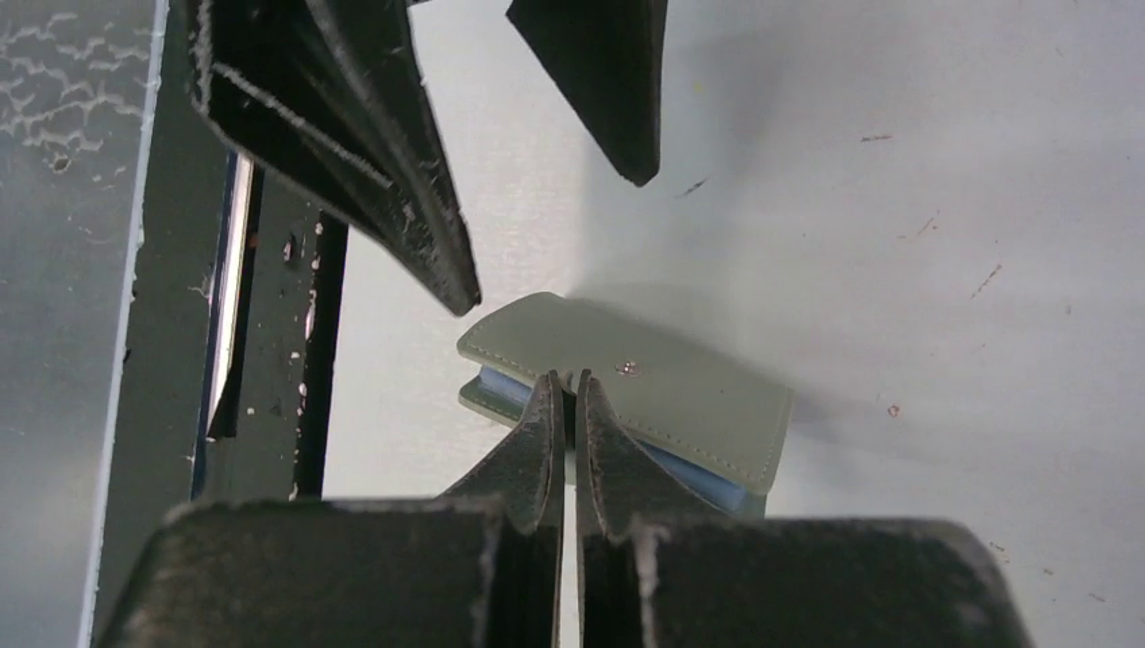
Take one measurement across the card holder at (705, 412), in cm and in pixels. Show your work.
Actual size: about 10.3 cm
Edges: (463, 336), (783, 439)
Size in the image = sqrt((783 - 463)^2 + (439 - 336)^2) = 336 px
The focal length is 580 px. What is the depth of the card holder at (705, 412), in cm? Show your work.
Depth = focal length * actual size / size in the image = 580 * 10.3 / 336 = 17.8 cm
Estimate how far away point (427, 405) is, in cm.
26.9
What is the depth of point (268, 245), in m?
0.299
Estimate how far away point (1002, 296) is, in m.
0.209
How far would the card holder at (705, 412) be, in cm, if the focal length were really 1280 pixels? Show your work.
Depth = focal length * actual size / size in the image = 1280 * 10.3 / 336 = 39.2 cm
